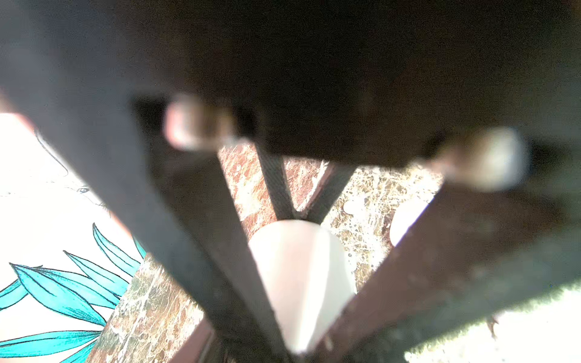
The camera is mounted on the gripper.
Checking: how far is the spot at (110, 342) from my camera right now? 39.8 cm
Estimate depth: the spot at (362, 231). 26.5 cm
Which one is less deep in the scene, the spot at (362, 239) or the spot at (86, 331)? the spot at (362, 239)
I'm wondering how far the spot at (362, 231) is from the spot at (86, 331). 60.6 cm
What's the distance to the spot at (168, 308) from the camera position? 36.9 cm
